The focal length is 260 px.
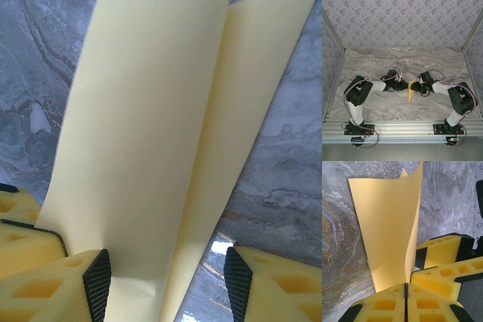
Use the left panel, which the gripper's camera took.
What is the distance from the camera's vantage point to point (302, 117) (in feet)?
0.238

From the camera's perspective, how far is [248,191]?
0.086m

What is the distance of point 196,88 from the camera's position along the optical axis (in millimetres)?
84

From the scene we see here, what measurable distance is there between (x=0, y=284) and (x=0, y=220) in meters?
0.034

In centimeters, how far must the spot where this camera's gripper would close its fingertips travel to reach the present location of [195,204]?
2.2

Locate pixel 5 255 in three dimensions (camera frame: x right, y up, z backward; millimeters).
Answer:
(-49, -30, -83)

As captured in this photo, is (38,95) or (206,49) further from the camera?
(38,95)

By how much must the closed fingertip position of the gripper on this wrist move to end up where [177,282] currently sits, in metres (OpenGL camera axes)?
(0.004, -0.015, -0.014)

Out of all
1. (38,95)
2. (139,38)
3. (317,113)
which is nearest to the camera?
(317,113)

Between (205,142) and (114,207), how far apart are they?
43 millimetres

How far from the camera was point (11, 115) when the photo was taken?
0.563 ft

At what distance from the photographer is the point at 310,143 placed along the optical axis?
73 millimetres

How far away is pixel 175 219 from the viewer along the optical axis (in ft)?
0.320

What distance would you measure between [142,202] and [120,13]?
7.2 cm

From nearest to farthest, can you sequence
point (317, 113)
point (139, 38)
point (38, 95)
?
point (317, 113), point (139, 38), point (38, 95)

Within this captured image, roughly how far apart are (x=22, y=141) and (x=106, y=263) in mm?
114

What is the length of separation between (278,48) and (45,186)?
148 millimetres

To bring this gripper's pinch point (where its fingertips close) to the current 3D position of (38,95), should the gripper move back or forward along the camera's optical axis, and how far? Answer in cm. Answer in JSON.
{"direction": "forward", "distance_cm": 5.5}

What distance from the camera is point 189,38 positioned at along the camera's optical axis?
83 mm

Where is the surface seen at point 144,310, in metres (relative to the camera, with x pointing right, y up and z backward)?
(-0.007, -0.065, -0.112)

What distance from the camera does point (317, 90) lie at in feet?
0.227

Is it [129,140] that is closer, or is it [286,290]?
[286,290]

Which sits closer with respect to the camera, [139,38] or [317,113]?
[317,113]

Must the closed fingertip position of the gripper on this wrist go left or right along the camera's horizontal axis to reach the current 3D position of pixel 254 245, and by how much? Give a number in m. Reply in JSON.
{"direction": "right", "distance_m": 0.029}

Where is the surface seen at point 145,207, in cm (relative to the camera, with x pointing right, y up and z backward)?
(-0.6, -1.7, -9.8)

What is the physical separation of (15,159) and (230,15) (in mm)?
165

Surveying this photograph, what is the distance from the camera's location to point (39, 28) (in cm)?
13.6
